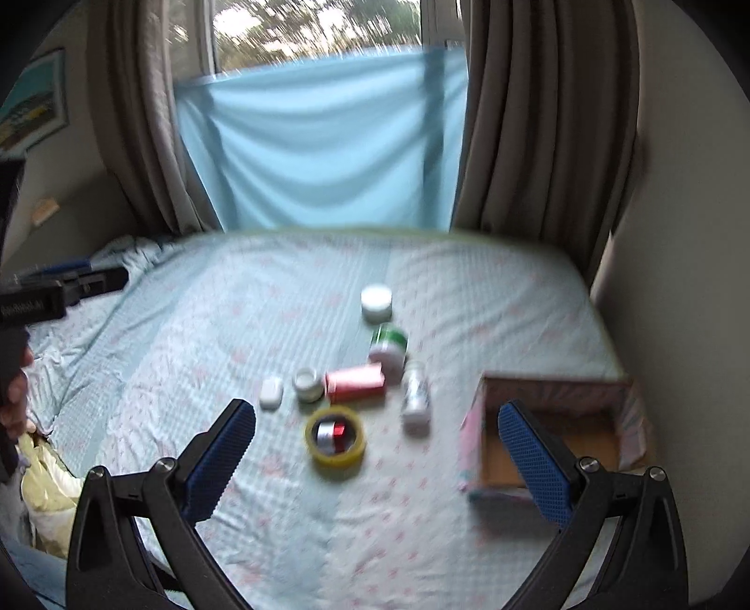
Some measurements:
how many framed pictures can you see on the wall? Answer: there's one framed picture, on the left wall.
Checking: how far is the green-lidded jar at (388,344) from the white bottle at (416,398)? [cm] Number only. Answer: 11.4
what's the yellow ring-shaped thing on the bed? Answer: a roll of tape
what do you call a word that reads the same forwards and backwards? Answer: a palindrome
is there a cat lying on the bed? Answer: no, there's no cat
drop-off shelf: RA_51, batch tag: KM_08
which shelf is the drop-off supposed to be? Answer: the drop-off shelf is RA_51.
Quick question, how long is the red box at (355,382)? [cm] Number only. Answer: 10.8
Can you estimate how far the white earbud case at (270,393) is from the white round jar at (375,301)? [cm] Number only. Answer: 29.1
